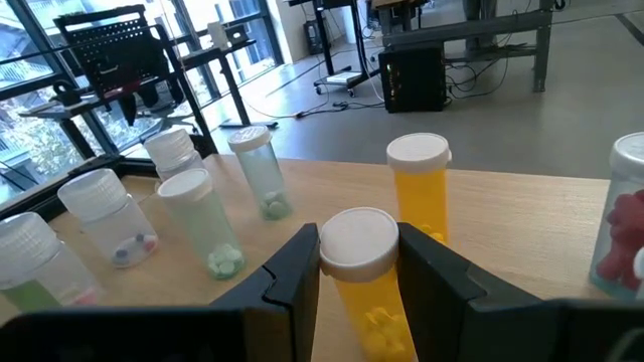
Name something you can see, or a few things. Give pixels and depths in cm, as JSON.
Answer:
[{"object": "orange bottle", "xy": [359, 287], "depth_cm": 9.6}, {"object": "white cap", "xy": [358, 241], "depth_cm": 9.6}]

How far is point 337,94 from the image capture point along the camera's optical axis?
11.136 ft

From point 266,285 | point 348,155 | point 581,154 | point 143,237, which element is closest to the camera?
point 266,285

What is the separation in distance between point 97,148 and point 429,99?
303.5 cm

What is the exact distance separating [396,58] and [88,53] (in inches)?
77.20

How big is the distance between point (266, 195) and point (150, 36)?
88.92 inches

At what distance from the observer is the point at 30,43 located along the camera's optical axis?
2.734m

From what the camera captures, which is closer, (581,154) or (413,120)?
(581,154)

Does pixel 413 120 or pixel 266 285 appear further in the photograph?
pixel 413 120

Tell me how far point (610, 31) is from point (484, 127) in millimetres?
2410

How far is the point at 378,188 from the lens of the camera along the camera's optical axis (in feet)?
0.771

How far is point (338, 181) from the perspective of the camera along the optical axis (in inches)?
10.01

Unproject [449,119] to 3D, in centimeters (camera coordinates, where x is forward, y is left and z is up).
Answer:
(239.7, -88.4, 45.6)

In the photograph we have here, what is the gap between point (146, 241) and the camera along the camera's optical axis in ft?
0.730

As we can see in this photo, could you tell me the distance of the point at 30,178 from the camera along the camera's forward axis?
2826mm

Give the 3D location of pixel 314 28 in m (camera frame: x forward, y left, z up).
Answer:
(4.879, 0.218, 2.287)

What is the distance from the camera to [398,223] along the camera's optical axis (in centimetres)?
10.5

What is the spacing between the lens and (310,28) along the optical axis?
4.899m
